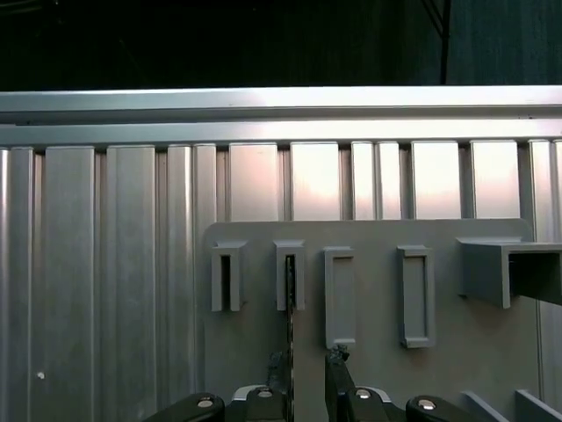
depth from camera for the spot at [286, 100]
23cm

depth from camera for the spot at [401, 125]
23cm

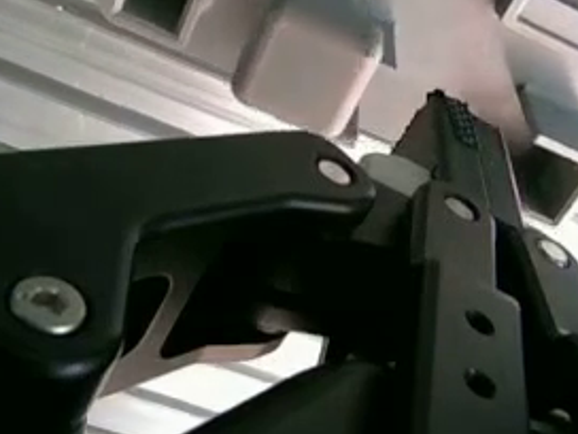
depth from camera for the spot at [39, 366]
7cm

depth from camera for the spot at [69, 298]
8cm

